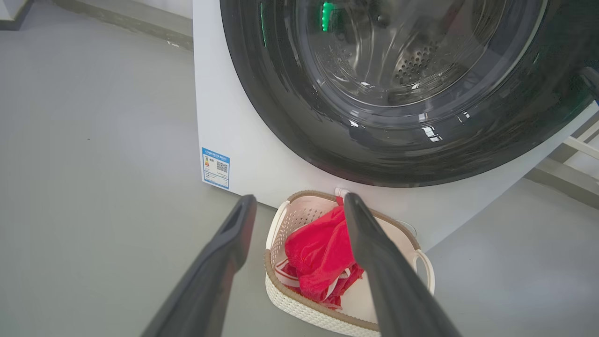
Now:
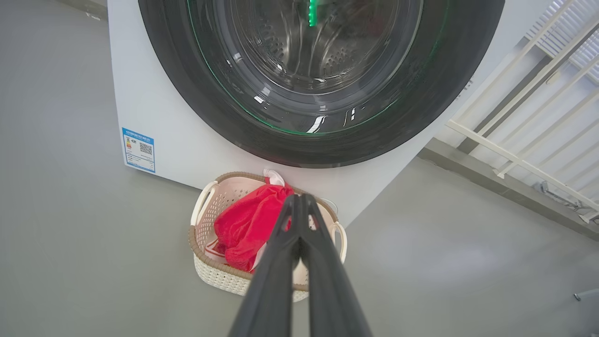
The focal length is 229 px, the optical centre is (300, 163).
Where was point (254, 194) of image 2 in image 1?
[329, 217]
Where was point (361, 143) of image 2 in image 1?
[454, 162]
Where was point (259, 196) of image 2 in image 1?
[334, 219]
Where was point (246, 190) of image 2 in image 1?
[315, 209]
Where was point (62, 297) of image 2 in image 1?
[150, 310]
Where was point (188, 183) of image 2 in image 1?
[261, 200]
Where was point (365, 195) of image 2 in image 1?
[451, 218]
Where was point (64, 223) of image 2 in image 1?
[152, 237]
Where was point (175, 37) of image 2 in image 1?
[251, 61]
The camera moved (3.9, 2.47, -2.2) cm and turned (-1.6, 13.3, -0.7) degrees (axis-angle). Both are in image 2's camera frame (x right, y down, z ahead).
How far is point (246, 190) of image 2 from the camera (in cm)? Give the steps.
Match in image 1: (315, 209)
Lens distortion: small
With the camera's turn undone = (315, 209) rotated by (1.6, -13.3, 0.7) degrees = (261, 203)
Disparity in x = 261 - 246 = 15 px
Pixels from centre = 261 - 300 = -39 px
Depth = (focal length * move right - pixels from centre * move ahead) / disparity = (229 * 3.9 - (-39) * (-2.2)) / 15 = (893.1 - 85.8) / 15 = 807.3 / 15 = 53.8 cm
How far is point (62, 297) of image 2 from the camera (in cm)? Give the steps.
Match in image 1: (150, 310)
Lens distortion: too large to triangulate
Depth ~ 34.4 cm
